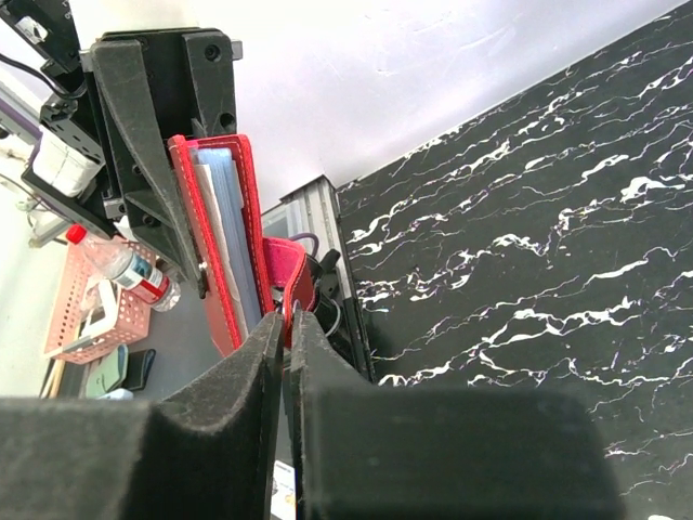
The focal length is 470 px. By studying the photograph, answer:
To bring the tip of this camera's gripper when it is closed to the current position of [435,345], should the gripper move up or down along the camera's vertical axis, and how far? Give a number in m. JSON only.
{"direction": "down", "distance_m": 0.080}

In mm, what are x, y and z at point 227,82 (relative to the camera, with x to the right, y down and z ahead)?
(-59, -88, 228)

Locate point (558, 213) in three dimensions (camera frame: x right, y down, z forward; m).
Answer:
(0.251, -0.055, 0.579)

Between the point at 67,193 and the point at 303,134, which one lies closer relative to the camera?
the point at 67,193

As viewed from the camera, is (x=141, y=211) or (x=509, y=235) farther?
(x=509, y=235)

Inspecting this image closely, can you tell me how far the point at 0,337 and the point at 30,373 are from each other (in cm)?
22.0

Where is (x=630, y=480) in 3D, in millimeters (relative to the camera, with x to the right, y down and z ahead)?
(234, 182, 400)

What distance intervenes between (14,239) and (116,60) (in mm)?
2696

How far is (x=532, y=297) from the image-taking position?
0.535 meters

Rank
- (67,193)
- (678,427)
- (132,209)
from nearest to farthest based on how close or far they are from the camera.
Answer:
(132,209) → (678,427) → (67,193)

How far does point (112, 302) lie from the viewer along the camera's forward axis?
84.0 centimetres

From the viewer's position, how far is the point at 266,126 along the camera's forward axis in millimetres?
762

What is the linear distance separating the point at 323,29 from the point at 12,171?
79.3cm

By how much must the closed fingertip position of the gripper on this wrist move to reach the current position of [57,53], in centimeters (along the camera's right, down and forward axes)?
(-15.5, -14.4, 12.1)

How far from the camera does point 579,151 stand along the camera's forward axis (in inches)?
24.31

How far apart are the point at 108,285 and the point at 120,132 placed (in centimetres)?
76.6

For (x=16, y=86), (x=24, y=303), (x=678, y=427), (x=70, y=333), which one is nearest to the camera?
(x=678, y=427)

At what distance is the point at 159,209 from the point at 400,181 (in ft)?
1.841

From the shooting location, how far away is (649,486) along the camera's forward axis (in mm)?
392

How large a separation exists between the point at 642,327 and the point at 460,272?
0.658 ft

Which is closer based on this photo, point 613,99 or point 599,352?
point 599,352

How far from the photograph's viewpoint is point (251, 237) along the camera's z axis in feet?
0.576

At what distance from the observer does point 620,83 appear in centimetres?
64.9

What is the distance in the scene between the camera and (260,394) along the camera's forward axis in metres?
0.086

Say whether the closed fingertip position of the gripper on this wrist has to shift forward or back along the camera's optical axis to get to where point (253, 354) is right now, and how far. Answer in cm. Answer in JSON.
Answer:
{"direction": "back", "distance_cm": 4.7}

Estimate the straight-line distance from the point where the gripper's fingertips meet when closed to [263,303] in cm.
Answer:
3.5

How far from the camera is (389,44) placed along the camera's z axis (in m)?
0.698
